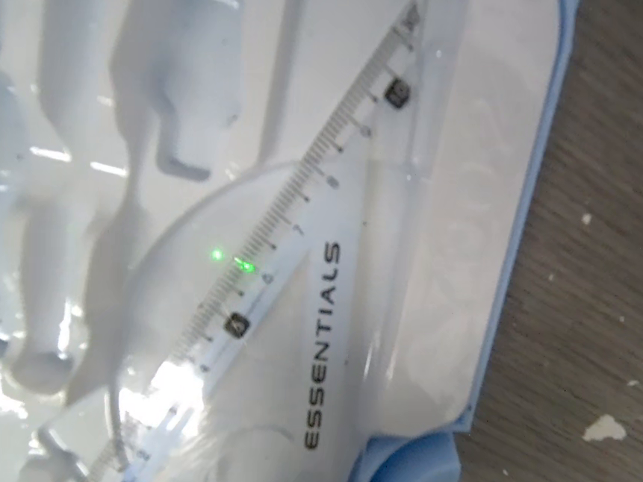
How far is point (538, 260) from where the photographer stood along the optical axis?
0.344 ft

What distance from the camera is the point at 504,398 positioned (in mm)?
108

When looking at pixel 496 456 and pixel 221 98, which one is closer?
pixel 221 98

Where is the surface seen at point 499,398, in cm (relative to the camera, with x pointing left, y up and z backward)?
(-4.1, -3.4, -10.8)

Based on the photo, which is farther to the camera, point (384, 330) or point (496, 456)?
point (496, 456)

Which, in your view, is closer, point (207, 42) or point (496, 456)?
point (207, 42)

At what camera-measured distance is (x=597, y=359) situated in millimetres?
106

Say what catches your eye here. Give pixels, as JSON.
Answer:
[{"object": "clear triangular ruler", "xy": [305, 286]}]

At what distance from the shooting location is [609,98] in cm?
10.0

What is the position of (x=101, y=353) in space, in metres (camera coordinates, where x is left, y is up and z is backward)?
(0.037, -0.019, -0.094)

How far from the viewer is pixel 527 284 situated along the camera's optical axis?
10.5cm

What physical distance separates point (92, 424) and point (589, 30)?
0.119m

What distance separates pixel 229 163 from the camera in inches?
3.45

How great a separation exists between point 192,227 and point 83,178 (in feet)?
0.059

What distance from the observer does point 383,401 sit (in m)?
0.091

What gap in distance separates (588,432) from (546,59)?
80 mm

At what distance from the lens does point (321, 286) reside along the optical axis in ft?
0.294
